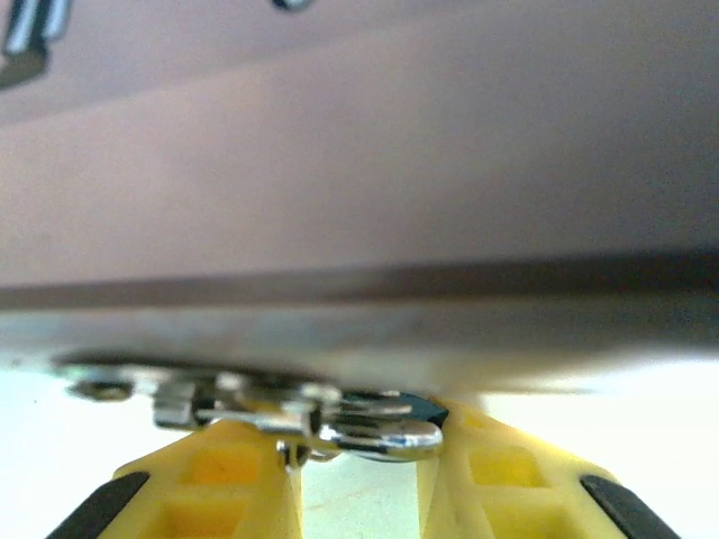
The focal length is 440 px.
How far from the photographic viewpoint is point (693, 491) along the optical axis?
8.0 cm

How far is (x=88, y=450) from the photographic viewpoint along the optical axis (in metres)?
0.127

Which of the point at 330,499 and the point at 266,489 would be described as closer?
the point at 266,489

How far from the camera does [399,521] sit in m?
0.095

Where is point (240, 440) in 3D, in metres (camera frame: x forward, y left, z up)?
(0.073, 0.019, -0.029)

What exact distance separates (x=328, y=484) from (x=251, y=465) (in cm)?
3.7

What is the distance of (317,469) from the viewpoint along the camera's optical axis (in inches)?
4.06

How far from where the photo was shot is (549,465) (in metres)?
0.066

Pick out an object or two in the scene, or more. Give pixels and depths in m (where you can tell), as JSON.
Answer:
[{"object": "pink tin", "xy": [360, 170]}, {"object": "padlock", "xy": [388, 425], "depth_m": 0.067}]

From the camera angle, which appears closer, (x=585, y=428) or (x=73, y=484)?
(x=585, y=428)

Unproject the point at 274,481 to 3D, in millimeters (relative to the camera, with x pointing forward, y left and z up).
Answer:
(62, 12, -30)

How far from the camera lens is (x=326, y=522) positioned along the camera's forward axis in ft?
0.326

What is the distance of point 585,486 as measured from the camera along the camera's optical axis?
0.060 meters

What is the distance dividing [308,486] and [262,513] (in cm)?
5.2

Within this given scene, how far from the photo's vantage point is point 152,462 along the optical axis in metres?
0.067

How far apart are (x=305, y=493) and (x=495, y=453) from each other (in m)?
0.052

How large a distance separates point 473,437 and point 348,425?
23 millimetres

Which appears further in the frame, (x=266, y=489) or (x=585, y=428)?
(x=585, y=428)
